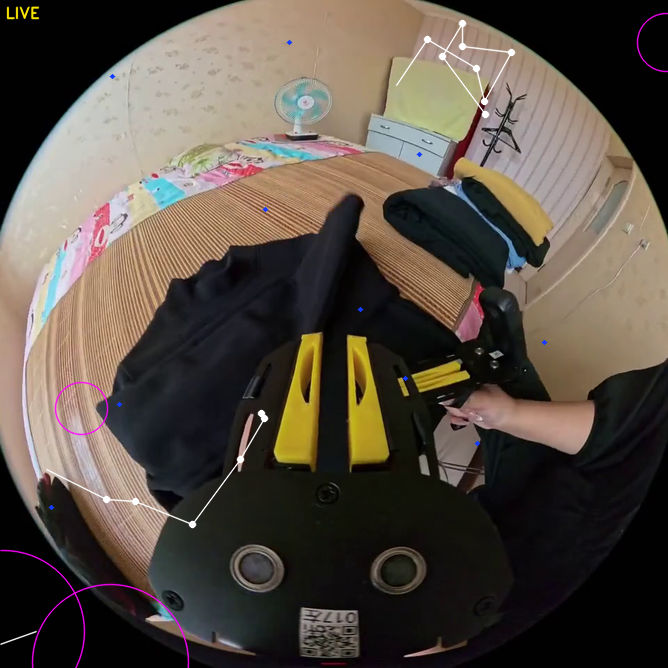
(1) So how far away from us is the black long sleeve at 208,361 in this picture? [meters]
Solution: 0.234 m
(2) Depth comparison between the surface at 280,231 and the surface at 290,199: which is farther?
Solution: The surface at 290,199
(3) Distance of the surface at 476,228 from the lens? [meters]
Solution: 0.387 m
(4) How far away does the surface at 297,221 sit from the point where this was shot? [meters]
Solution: 0.428 m
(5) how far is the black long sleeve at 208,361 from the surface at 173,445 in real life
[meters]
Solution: 0.122 m
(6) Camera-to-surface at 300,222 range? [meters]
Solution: 0.427 m
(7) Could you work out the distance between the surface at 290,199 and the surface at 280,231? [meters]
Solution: 0.189 m
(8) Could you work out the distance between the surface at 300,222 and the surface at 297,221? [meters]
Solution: 0.008 m
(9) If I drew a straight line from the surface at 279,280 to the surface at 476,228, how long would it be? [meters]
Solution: 0.505 m
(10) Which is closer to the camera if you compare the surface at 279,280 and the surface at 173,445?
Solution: The surface at 173,445
